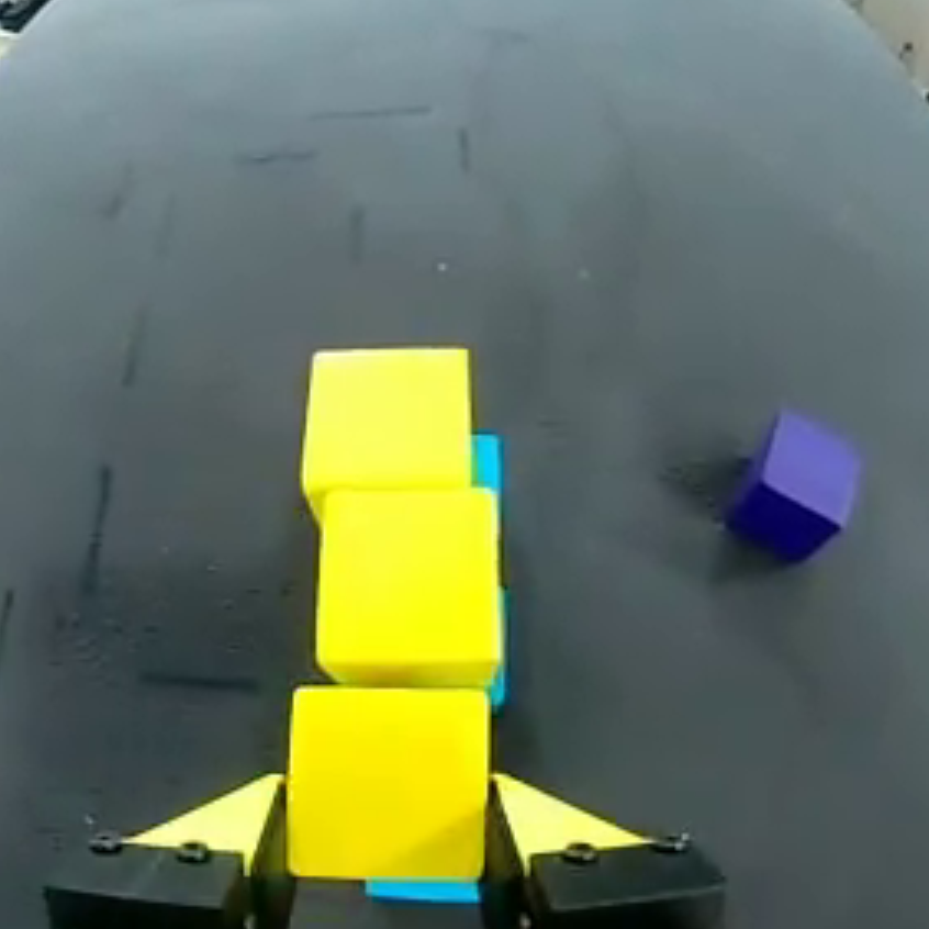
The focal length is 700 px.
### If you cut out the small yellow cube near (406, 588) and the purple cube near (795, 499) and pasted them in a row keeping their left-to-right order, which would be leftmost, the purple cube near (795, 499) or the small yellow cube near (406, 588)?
the small yellow cube

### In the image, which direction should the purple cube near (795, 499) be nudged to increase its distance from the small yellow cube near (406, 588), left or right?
right

